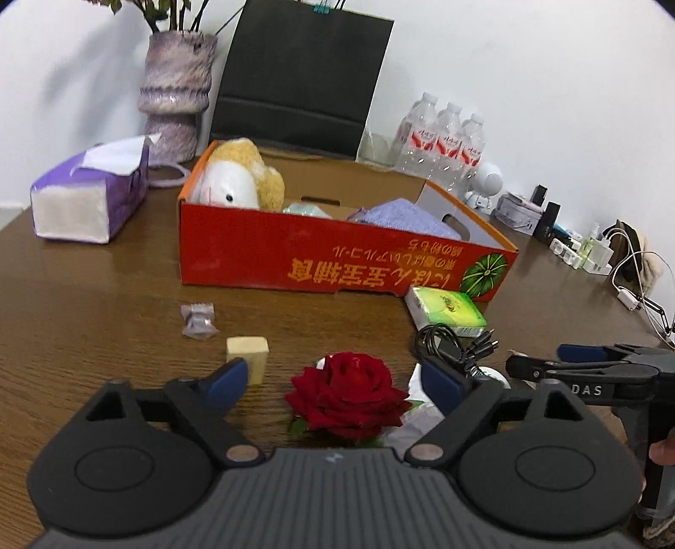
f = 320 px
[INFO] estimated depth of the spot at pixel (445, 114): 57.5 centimetres.
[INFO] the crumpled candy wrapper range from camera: 18.9 centimetres.
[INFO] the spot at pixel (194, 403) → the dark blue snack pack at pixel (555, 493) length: Dark blue snack pack not visible.
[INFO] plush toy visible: Y.
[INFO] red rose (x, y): (348, 393)
